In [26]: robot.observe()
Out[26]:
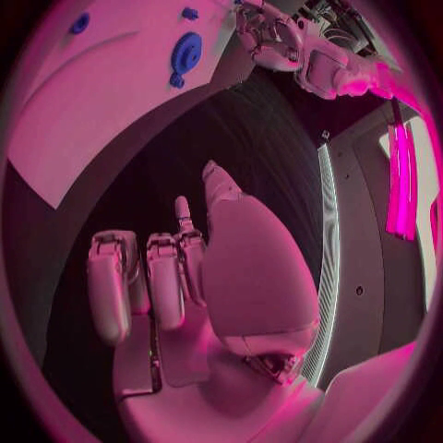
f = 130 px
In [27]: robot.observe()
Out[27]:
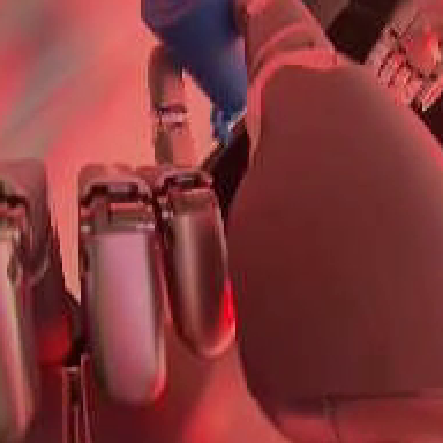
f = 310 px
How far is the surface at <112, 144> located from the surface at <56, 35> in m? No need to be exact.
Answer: 0.1 m
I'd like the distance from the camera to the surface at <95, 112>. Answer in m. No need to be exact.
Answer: 0.2 m
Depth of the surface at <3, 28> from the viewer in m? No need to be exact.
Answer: 0.1 m
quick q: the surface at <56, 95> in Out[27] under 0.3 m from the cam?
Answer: yes
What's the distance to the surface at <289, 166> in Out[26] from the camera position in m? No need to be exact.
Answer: 1.2 m
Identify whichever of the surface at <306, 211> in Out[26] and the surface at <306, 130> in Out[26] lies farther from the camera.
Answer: the surface at <306, 130> in Out[26]
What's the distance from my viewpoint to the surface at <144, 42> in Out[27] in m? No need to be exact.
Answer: 0.2 m
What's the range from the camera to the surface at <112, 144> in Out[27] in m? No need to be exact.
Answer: 0.2 m
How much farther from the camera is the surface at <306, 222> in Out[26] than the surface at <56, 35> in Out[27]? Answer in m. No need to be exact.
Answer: 1.1 m
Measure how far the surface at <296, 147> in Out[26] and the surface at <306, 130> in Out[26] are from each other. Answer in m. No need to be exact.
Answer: 1.1 m
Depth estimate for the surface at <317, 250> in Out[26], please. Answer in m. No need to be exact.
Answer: 1.3 m
